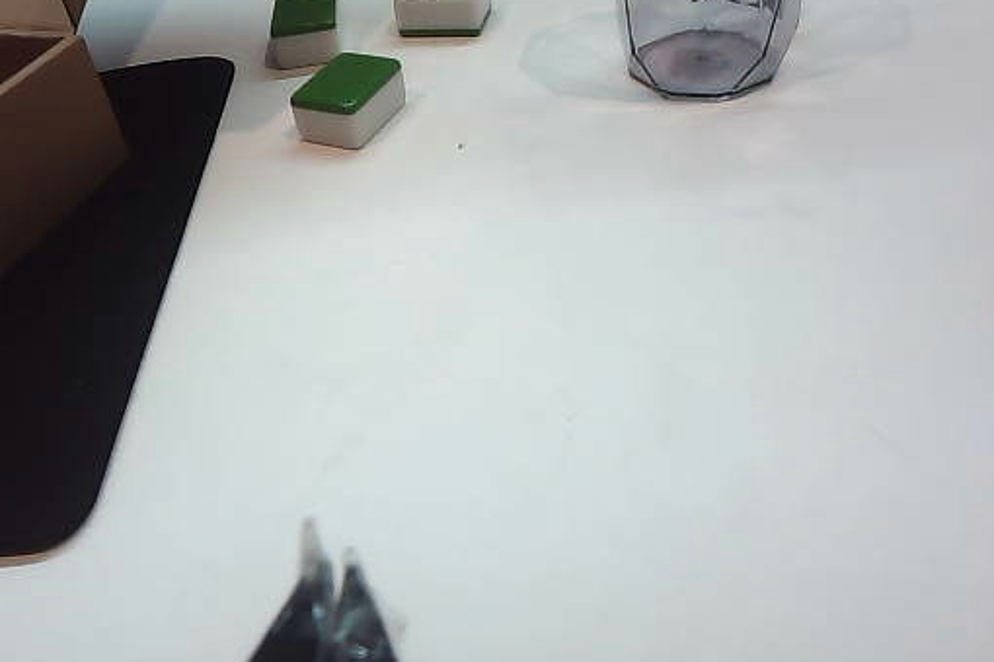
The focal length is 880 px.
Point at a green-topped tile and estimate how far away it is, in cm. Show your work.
Location: (347, 98)
Edges: (306, 137), (395, 59)
Apparent size = √((395 − 306)² + (137 − 59)²) = 118 px
True size ≈ 5.3 cm
Depth = focal length × true size ÷ apparent size = 880 × 5.3 ÷ 118 = 39.5 cm
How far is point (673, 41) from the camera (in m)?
0.359
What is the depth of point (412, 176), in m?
0.357
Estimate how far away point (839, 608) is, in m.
0.199
